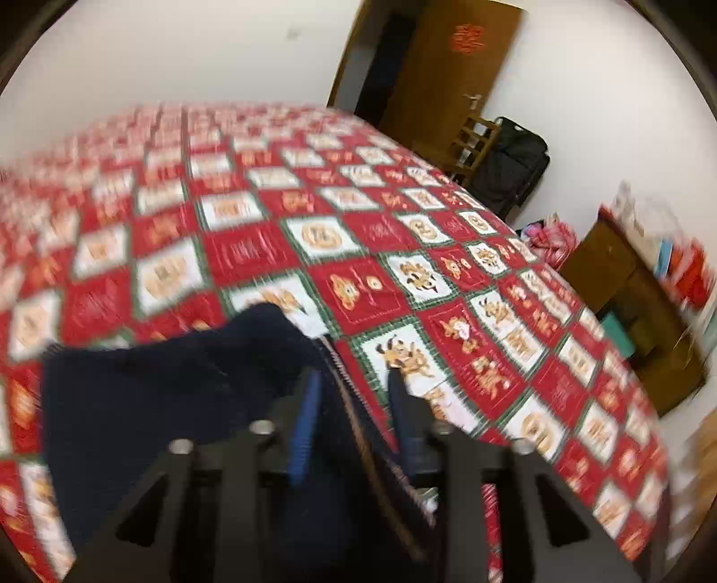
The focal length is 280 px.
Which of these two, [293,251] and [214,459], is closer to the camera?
[214,459]

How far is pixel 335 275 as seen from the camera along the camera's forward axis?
0.300 metres

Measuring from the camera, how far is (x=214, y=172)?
0.398 meters

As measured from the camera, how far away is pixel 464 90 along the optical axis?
1.536m

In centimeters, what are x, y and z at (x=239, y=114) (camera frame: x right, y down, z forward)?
(-37.3, -64.4, 70.4)

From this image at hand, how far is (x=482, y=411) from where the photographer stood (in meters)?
0.243

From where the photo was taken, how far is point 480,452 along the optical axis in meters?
0.063

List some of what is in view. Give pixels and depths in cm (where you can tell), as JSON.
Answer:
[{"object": "brown door", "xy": [448, 76]}, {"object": "small navy knitted sweater", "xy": [157, 404], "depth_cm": 12.8}, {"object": "wooden cabinet", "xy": [628, 305]}, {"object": "black suitcase", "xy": [511, 166], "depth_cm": 148.1}]

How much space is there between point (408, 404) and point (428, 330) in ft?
0.714

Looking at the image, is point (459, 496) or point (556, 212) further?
point (556, 212)

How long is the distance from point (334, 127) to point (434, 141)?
1661 mm

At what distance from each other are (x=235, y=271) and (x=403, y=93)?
266.8 centimetres

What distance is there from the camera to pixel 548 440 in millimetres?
226

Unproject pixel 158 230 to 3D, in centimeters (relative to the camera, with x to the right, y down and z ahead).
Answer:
(-24.7, -9.7, 28.0)

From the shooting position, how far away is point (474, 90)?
1.476 metres

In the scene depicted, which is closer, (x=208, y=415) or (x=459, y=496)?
(x=459, y=496)

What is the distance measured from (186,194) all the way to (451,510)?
17.85 inches

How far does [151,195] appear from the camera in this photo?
32.1 centimetres
